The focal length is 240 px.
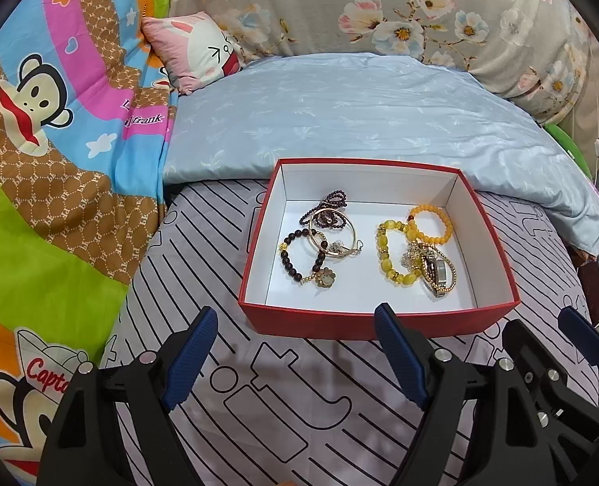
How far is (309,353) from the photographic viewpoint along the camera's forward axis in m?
0.194

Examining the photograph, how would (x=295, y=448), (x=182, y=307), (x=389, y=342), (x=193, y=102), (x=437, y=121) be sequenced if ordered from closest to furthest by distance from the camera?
(x=389, y=342) < (x=295, y=448) < (x=182, y=307) < (x=437, y=121) < (x=193, y=102)

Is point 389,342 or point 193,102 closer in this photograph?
point 389,342

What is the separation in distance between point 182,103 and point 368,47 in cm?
76.0

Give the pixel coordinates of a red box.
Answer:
[368, 326]

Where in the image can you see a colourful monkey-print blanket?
(49, 162)

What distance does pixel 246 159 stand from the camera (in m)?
0.323

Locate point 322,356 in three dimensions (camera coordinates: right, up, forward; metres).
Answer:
(0.020, -0.097, 0.192)

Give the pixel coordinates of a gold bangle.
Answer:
[317,241]

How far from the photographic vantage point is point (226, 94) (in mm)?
546

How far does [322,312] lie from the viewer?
15.1cm

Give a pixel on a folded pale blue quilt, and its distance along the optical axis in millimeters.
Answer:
(353,115), 404 millimeters

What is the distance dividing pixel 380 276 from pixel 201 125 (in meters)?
0.432

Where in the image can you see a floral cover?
(451,20)

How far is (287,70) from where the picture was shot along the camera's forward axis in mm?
683

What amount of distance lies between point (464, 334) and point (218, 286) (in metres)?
0.254

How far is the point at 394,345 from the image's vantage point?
0.286 feet

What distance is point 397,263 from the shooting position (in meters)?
0.243

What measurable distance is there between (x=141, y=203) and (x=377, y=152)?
0.366 meters

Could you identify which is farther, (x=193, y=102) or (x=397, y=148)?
(x=193, y=102)

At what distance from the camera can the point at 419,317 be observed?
144 mm

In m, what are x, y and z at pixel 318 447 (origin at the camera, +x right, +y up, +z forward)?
(0.016, -0.163, 0.141)

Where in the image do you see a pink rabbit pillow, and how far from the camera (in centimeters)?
(199, 51), 56.3 centimeters
